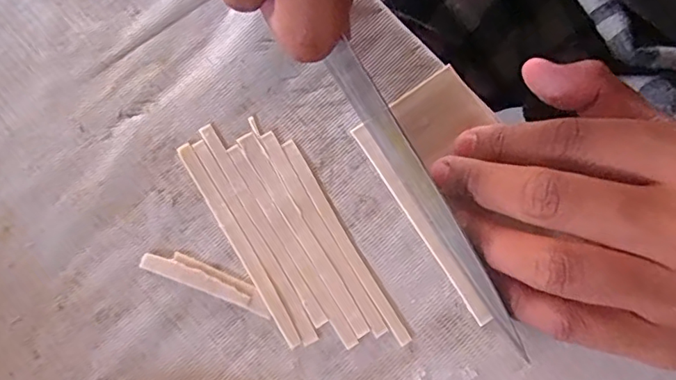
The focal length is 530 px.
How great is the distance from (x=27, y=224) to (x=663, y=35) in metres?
0.40

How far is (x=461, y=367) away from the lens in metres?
0.22

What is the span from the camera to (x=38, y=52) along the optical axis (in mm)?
240

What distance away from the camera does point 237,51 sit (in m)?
0.24

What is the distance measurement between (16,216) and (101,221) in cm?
3.6

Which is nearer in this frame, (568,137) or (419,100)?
(568,137)

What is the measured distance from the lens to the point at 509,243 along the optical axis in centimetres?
19.5

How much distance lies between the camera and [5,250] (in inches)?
8.86

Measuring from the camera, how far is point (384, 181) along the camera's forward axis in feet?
0.76

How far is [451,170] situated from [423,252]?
1.47 inches

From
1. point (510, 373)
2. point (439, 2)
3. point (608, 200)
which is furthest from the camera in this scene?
point (439, 2)

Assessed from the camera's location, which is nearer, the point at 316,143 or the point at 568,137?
the point at 568,137

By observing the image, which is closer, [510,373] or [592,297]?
[592,297]

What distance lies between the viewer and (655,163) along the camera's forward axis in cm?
17.7

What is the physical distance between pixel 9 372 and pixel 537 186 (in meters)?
0.22

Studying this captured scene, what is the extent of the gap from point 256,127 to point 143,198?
0.189ft

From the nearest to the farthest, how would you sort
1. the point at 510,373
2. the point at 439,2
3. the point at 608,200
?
the point at 608,200
the point at 510,373
the point at 439,2

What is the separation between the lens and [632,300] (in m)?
0.18

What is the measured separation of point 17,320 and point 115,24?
0.443ft

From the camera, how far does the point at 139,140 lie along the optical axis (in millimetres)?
232

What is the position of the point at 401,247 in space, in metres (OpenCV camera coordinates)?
(0.027, 0.025, 0.227)

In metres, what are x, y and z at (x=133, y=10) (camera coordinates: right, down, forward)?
(-0.094, -0.082, 0.243)

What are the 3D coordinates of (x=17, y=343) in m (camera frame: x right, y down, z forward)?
(-0.132, 0.063, 0.220)
